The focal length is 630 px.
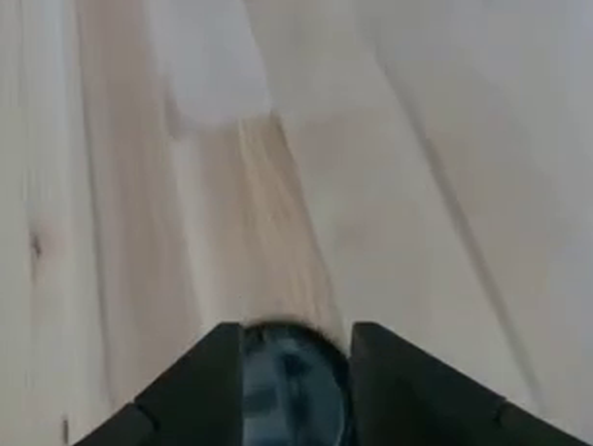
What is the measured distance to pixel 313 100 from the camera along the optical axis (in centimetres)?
24.8

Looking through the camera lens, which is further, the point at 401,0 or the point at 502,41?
the point at 401,0

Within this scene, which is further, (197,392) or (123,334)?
(123,334)

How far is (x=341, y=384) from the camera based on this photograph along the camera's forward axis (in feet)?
0.604

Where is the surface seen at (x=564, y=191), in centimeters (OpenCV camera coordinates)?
(8.5, -1.0, 20.8)

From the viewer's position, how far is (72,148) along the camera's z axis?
259 millimetres

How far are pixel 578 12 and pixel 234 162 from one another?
141mm

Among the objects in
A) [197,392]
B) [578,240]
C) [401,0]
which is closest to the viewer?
[197,392]

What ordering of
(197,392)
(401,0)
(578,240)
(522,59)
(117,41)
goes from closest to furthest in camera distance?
(197,392) → (578,240) → (522,59) → (401,0) → (117,41)

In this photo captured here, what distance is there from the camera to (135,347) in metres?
0.205

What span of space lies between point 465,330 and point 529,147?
70 millimetres

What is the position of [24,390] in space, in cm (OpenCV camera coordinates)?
(-9.2, 5.7, 20.4)

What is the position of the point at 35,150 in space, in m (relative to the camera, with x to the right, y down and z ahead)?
(-0.112, -0.031, 0.262)

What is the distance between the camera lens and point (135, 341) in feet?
0.677

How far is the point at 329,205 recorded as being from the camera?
22.1 centimetres

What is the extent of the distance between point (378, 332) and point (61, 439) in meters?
0.136

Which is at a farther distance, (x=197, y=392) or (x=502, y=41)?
(x=502, y=41)

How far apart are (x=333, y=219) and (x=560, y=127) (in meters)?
0.083

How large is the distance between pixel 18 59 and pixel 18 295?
0.435 feet

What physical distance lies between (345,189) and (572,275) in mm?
77

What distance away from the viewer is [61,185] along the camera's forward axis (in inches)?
9.83

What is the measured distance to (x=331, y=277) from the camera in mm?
206

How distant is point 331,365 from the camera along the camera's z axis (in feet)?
0.618
